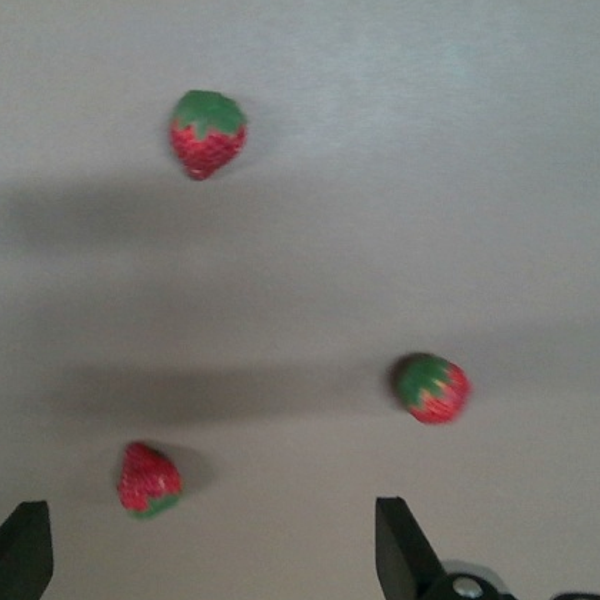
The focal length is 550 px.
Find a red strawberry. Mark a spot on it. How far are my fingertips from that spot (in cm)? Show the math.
Where the fingertips would meet: pixel (214, 510), depth ≈ 16.4 cm
Red strawberry: pixel (433, 386), depth ≈ 25.2 cm
Forward = object depth - fingertip depth = 25.2 - 16.4 = 8.8 cm
Right of the fingertips ≈ 9.4 cm
Down from the fingertips ≈ -2.5 cm
Total distance = sqrt(forward^2 + right^2 + down^2) = sqrt(8.8^2 + 9.4^2 + (-2.5)^2) = 13.1 cm
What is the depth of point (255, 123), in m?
0.243
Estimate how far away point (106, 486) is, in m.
0.297
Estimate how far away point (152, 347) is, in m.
0.273
